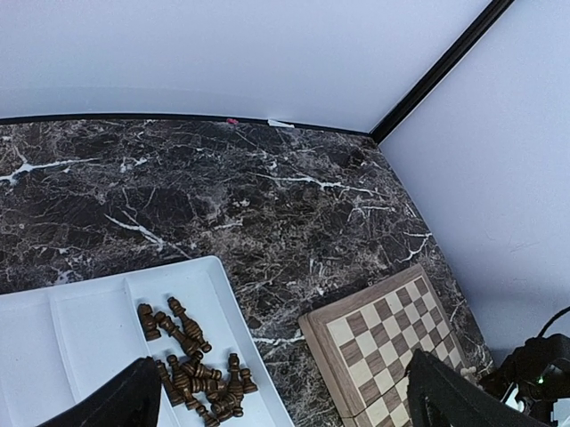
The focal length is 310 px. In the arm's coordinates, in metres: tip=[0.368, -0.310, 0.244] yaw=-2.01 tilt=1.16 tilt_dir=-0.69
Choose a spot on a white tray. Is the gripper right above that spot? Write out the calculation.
White tray: pixel (72, 335)
Going straight down, the gripper lands at: (173, 398)
Gap right in the image ~ -0.107 m
Gap up in the image ~ 0.040 m
Image right, in the arm's axes = (cos(yaw), sin(yaw)) = (cos(-2.01), sin(-2.01)) = (-0.425, -0.905)
Image up, in the arm's axes = (-sin(yaw), cos(yaw)) = (0.905, -0.425)
Move = gap right * image right + gap up * image up = -0.107 * (-0.425, -0.905) + 0.040 * (0.905, -0.425) = (0.082, 0.080) m
New position = tip + move = (0.368, -0.310) + (0.082, 0.080) = (0.450, -0.230) m
Length of the move = sqrt(0.082**2 + 0.080**2) = 0.115 m
Lined up (within 0.02 m)? 0.115 >= 0.02, so no
